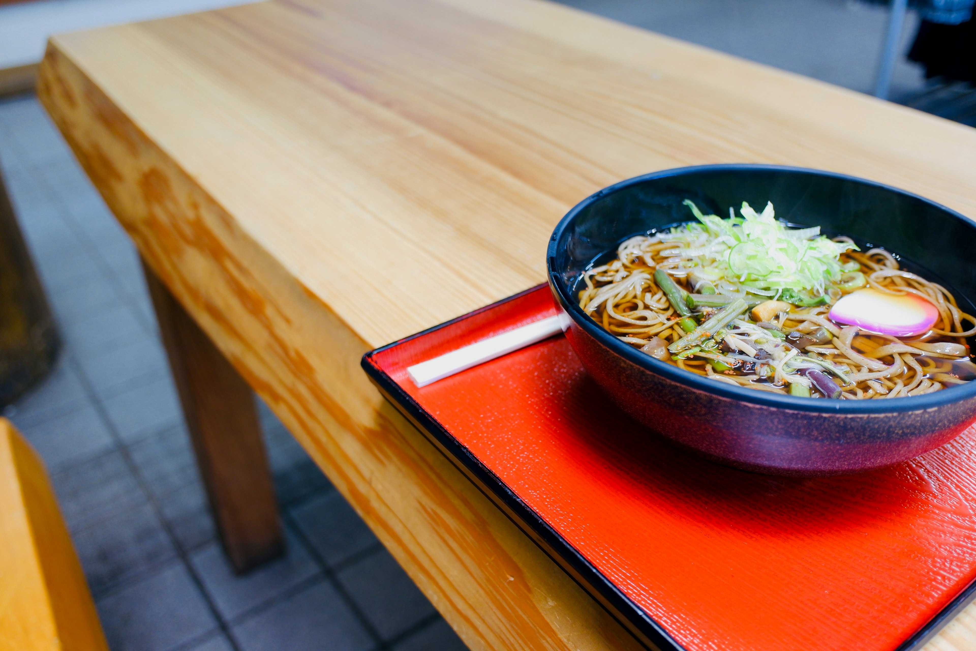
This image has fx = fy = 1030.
**Which is larger when measured along its greatest length, the pink and white fish cake or the shredded green onion topping?**
The shredded green onion topping

**Taking depth into account, what's the distance between the pink and white fish cake near (885, 312) and the white chopstick sleeve near (483, 351) (centimetres)? Round it.**
20cm

**distance from camera to the shredded green onion topping (centimetres)? Round it.**
53cm

